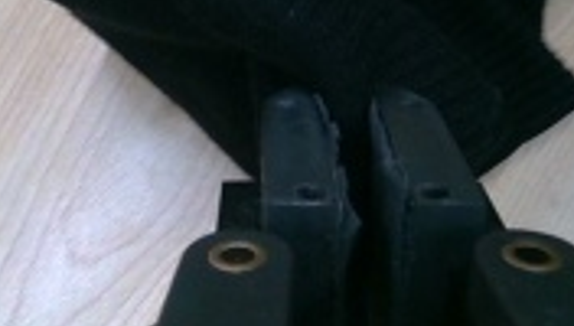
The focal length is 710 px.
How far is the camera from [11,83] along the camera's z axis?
175mm

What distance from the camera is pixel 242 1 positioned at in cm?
8.9

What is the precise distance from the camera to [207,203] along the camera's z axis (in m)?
0.172

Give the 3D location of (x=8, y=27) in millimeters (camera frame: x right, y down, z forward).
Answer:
(-71, -35, 177)

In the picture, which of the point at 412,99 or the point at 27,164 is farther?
the point at 27,164

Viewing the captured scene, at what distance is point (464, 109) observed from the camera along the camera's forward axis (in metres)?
0.098

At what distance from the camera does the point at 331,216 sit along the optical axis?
0.074 meters

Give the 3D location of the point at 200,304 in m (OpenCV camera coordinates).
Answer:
(-0.008, 0.012, 0.063)

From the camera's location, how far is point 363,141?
9.2 cm

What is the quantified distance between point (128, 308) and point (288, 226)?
0.106 metres

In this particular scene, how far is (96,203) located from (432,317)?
114 mm

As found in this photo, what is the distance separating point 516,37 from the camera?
161 mm

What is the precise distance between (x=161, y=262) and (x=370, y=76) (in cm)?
9.4

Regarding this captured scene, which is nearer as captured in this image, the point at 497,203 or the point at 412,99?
the point at 412,99

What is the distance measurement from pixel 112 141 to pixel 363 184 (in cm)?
10.0

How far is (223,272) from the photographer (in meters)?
0.067
